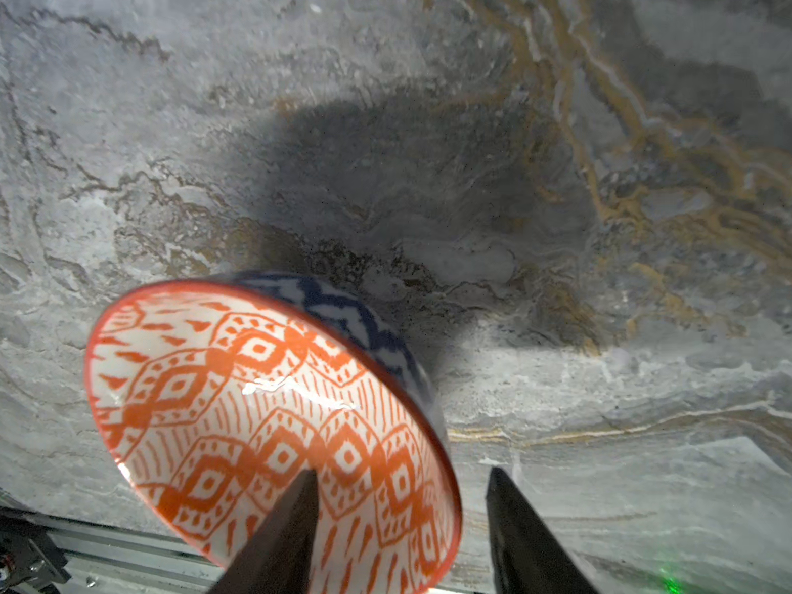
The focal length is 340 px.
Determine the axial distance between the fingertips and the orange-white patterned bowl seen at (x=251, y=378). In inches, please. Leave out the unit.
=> 1.9
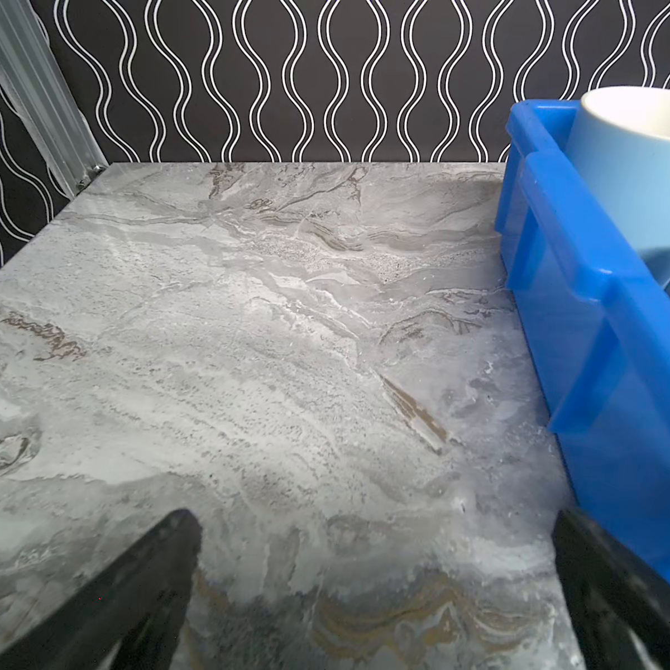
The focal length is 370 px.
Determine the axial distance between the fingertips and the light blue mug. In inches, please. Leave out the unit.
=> 4.2
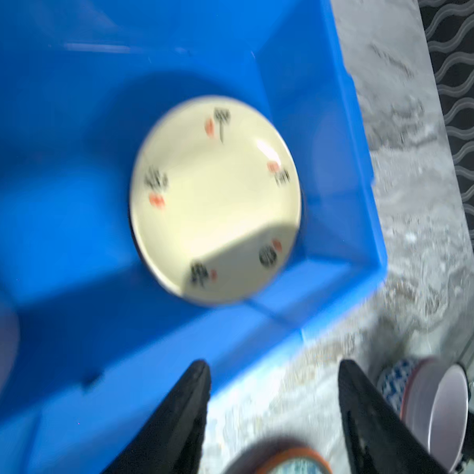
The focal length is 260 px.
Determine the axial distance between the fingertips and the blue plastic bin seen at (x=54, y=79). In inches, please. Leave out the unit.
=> 5.7
